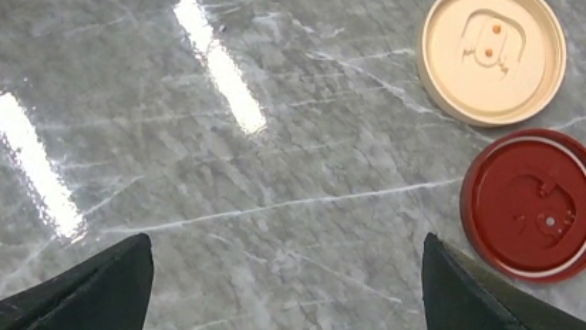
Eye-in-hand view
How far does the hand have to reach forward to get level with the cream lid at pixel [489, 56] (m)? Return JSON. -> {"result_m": 0.278}
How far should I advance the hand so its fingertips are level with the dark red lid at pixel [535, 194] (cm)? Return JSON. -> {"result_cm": 19.2}
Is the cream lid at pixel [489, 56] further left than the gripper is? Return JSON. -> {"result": false}
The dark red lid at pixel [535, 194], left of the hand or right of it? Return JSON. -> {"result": "right"}
